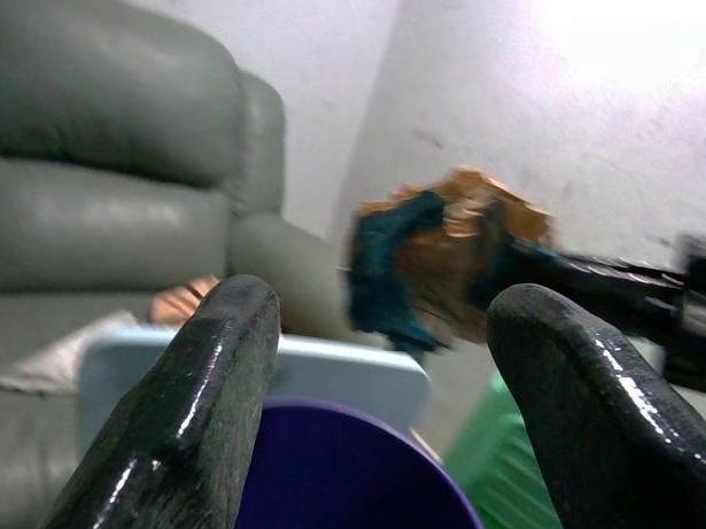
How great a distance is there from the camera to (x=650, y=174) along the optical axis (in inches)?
34.80

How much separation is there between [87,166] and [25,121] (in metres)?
0.120

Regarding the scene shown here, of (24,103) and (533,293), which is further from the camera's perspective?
(24,103)

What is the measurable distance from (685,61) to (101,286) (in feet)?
3.860

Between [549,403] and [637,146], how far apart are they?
1016mm

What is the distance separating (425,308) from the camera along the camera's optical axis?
230 mm

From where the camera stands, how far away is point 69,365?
67.5 cm

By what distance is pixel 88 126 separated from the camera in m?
0.863

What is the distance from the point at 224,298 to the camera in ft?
0.277

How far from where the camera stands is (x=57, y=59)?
2.725ft

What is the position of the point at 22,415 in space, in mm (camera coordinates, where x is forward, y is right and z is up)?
(555, -396, -181)

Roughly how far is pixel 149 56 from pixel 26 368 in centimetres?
61.7

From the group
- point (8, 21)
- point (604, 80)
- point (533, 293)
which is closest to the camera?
point (533, 293)

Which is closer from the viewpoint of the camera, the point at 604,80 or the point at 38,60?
the point at 38,60

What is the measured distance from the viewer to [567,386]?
7.2 cm

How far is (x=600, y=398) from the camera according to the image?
64 millimetres

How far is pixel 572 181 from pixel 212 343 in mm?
1076

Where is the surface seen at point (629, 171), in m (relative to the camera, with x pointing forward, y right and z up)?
(0.914, 0.547, 0.184)

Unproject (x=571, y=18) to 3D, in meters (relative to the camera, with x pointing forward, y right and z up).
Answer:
(1.035, 0.488, 0.550)

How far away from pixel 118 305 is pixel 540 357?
89.8cm

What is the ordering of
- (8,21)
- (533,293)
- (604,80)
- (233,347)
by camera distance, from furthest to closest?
1. (604,80)
2. (8,21)
3. (533,293)
4. (233,347)

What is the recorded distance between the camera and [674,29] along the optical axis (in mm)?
882
